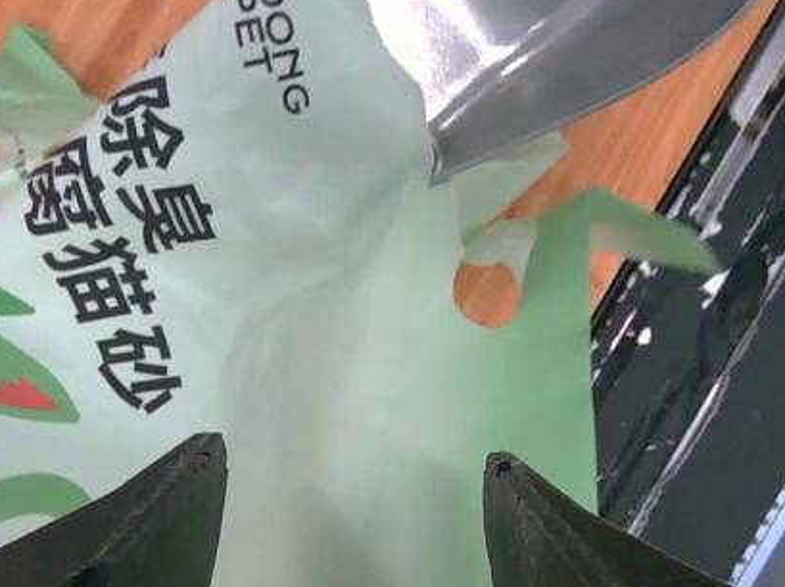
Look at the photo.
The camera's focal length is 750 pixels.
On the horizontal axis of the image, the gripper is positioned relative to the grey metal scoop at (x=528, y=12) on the left.
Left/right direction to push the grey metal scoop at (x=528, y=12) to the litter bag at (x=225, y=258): left.
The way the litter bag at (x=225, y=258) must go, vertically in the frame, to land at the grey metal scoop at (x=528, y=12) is up.
